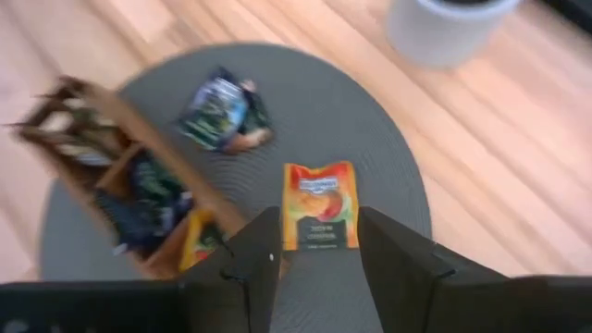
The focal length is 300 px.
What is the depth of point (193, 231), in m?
0.228
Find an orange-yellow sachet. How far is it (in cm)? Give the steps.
Position in the image: (319, 205)
Edge pixels: (318, 167), (321, 248)
Apparent span = √((321 - 318)² + (248 - 167)²) = 81 px
Actual span ≈ 7.0 cm
Depth = focal length · actual span / apparent span = 300 · 7.0 / 81 = 25.9 cm
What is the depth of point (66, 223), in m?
0.298
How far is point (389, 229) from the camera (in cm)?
8.5
